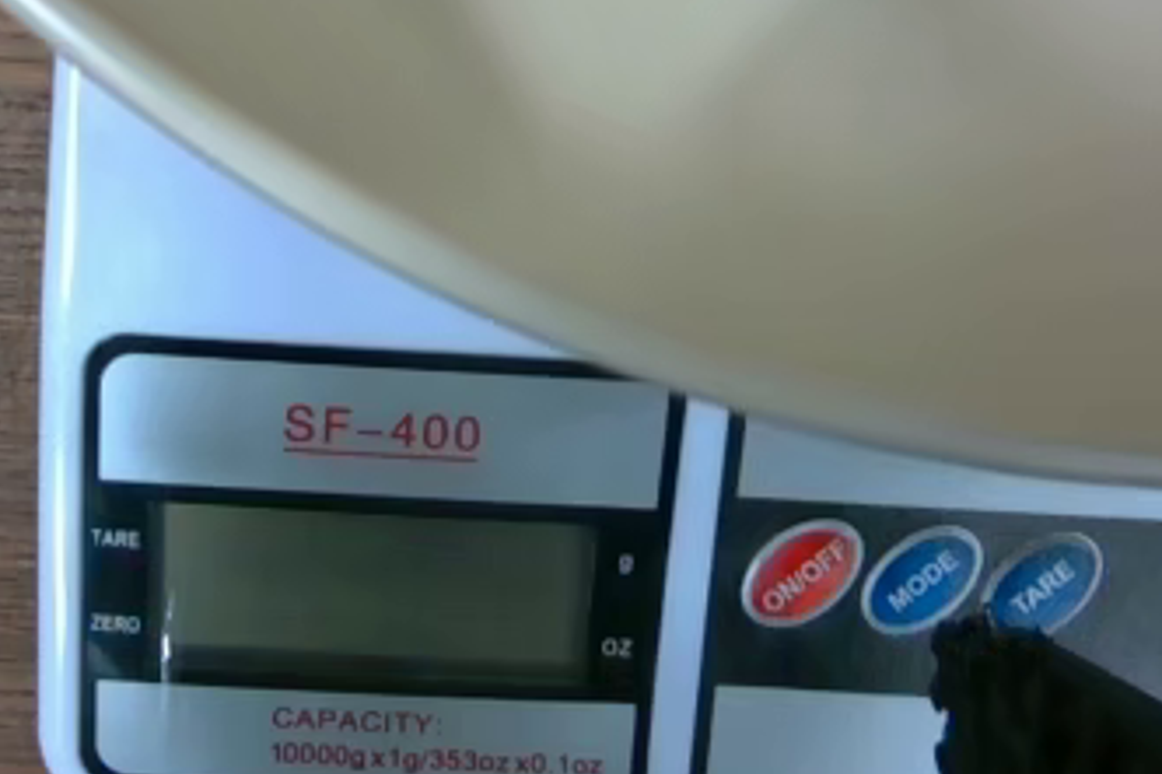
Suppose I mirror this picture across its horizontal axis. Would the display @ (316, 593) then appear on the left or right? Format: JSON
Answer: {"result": "left"}
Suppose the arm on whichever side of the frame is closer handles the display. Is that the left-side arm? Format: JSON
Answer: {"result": "yes"}
